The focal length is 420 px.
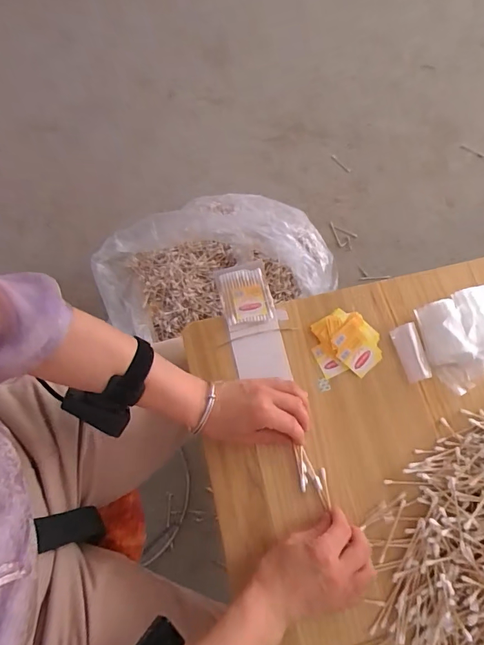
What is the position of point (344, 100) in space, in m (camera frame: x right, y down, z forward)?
(0.292, -0.634, 1.195)

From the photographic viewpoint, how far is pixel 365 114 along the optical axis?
1178 millimetres

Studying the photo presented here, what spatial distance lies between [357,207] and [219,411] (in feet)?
2.777

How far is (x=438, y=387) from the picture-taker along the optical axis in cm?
47.9

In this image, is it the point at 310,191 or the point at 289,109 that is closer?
the point at 310,191

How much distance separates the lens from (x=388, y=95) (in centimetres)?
118.9

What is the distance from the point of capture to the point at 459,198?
1.110 m

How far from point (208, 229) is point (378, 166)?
0.568 meters

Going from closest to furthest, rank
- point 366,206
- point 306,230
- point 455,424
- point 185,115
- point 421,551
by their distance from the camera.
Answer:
point 421,551 < point 455,424 < point 306,230 < point 366,206 < point 185,115

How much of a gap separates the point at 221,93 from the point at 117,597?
1282 mm

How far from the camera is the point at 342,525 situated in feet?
1.325

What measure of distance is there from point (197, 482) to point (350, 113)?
1.057 meters

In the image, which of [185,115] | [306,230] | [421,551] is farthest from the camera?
[185,115]

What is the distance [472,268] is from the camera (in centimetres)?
52.0

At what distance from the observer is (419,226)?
109.8 centimetres

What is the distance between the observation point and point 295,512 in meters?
0.441

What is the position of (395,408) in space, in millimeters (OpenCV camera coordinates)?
(176, 98, 477)

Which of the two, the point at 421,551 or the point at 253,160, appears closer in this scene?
the point at 421,551

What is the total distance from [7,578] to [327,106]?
1.275 m

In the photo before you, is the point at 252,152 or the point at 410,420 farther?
the point at 252,152

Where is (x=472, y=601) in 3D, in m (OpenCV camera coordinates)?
(0.214, 0.260, 0.390)

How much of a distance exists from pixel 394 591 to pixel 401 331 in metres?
0.270

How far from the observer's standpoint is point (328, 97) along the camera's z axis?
1.201 m
